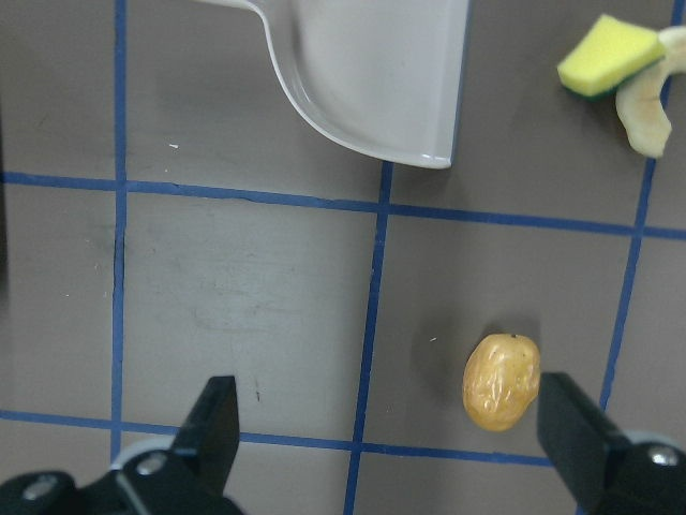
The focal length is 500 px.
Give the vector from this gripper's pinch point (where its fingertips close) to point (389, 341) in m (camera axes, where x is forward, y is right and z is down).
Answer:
(0.323, 0.026, 0.043)

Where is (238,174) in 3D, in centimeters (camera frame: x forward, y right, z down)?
(45.4, -10.2, -7.4)

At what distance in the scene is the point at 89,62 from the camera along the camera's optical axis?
43.6 cm

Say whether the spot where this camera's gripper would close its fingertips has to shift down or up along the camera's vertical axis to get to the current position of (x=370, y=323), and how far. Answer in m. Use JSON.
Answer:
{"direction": "down", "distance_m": 0.025}

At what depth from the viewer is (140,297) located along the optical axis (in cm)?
47.2

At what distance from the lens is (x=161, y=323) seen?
0.477 metres

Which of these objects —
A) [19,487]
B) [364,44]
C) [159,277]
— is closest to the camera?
[19,487]

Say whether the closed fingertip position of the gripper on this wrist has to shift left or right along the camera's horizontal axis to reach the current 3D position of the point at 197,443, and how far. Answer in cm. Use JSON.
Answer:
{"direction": "left", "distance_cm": 4.4}

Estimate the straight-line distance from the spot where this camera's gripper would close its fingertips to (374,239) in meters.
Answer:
0.311

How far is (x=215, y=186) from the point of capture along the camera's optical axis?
456 millimetres

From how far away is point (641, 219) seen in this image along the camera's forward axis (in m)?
0.465

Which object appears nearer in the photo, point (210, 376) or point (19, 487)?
point (19, 487)

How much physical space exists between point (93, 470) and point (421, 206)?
41.8cm

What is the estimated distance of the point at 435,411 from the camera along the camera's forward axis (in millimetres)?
496

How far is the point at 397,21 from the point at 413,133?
0.310 feet

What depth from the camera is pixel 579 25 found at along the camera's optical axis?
0.438 m

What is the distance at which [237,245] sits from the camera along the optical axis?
46.5 centimetres

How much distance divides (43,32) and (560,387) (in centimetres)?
49.5

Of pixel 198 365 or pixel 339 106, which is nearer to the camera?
pixel 339 106

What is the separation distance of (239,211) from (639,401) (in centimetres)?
43.2

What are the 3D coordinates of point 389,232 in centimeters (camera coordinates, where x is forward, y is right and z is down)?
(46.4, 3.6, -2.2)

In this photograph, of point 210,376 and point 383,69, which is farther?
point 210,376

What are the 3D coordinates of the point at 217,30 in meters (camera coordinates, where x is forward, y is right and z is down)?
(0.433, -0.116, -0.195)

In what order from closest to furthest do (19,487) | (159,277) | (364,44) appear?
(19,487) < (364,44) < (159,277)

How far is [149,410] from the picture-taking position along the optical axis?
49.2cm

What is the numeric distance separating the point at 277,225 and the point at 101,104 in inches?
7.36

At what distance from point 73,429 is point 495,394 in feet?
1.340
